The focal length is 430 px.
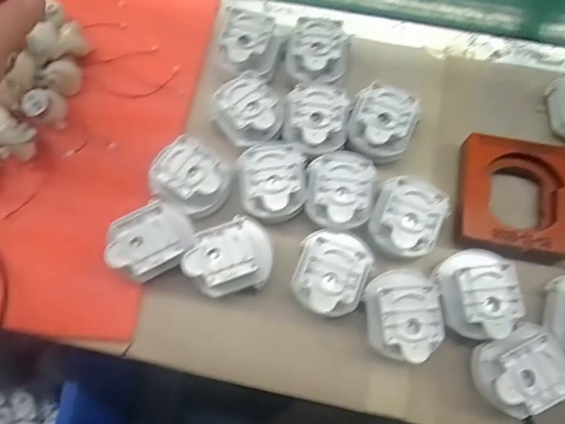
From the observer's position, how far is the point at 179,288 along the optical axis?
1.238 feet

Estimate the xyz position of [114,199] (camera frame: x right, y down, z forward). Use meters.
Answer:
(-0.157, -0.011, 0.406)

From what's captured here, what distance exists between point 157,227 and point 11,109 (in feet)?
0.630

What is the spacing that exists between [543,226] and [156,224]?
0.330m

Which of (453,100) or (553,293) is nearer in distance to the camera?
(553,293)

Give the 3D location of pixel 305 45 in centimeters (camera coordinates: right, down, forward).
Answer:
(2.1, -15.2, 39.7)

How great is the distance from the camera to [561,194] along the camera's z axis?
376mm

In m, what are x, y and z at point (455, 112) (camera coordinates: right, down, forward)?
(0.172, -0.099, 0.432)

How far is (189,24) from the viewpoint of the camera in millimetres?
460

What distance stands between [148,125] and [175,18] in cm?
13.0

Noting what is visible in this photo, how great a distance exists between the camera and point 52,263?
1.267ft

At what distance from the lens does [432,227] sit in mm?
350

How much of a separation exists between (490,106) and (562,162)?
0.092 metres

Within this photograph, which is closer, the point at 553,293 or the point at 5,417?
the point at 553,293

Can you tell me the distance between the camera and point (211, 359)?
1.192ft

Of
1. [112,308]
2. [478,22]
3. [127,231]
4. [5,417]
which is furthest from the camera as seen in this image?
[5,417]

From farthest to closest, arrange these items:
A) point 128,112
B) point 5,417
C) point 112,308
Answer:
1. point 5,417
2. point 128,112
3. point 112,308

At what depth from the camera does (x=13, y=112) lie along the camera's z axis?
40.4 cm

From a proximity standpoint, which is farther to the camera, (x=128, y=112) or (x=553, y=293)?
(x=128, y=112)

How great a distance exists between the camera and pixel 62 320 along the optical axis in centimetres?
37.1

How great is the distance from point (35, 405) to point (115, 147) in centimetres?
57.8

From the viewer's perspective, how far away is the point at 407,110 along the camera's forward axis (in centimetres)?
37.6

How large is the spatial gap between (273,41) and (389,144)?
148 mm
